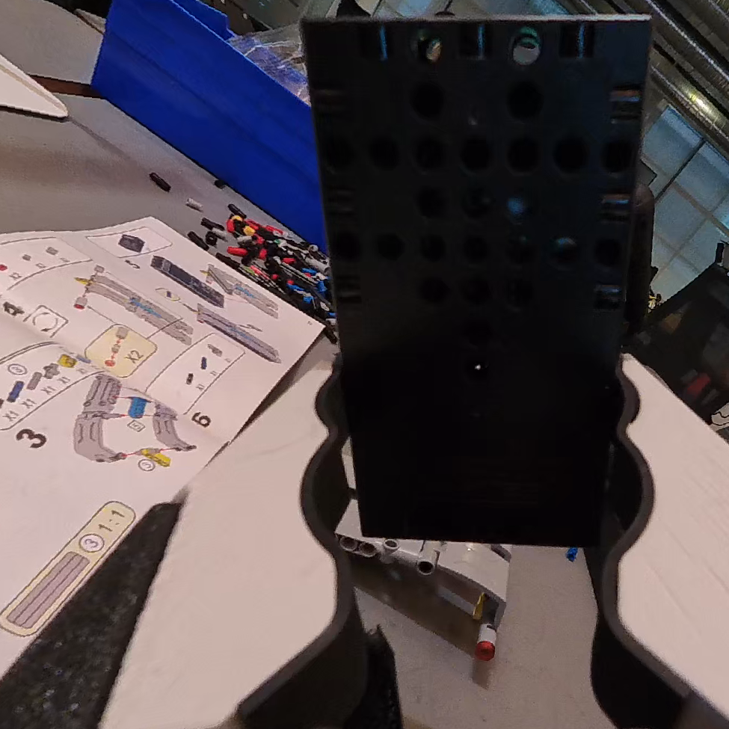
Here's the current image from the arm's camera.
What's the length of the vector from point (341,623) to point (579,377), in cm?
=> 7.3 cm
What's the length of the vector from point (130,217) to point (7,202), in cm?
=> 7.9 cm
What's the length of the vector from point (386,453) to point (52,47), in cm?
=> 64.2 cm
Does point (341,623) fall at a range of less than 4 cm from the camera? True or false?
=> false
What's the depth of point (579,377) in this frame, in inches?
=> 4.7 in
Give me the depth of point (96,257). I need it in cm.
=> 34.1 cm
